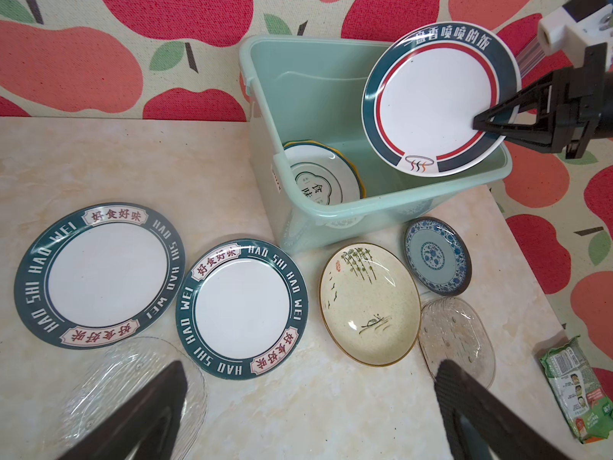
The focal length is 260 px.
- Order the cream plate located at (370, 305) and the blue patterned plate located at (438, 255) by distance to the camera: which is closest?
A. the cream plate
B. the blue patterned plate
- A. the cream plate
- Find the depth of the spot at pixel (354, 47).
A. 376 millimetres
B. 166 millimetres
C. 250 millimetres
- A. 376 millimetres
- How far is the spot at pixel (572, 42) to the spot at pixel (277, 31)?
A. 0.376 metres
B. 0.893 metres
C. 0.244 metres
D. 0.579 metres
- A. 0.376 metres
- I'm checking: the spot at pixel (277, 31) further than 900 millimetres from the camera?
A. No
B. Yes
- A. No
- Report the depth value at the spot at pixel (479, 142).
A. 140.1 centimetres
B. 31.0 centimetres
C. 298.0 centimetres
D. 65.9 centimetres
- B. 31.0 centimetres
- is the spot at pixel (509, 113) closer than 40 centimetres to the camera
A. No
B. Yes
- B. Yes
